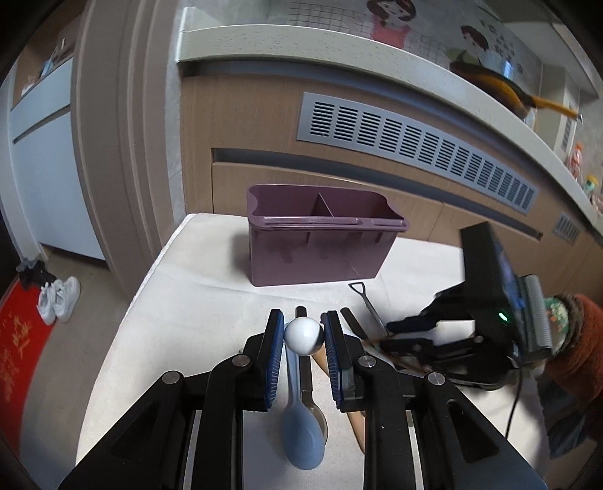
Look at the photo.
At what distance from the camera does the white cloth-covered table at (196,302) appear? 24.8 cm
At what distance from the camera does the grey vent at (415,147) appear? 32.4 cm
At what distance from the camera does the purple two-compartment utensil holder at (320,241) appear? 25.6 cm
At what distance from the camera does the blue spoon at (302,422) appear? 15.4 cm
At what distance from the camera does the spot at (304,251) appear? 26.2 cm
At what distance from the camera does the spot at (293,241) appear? 24.8 cm
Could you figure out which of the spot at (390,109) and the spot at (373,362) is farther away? the spot at (390,109)
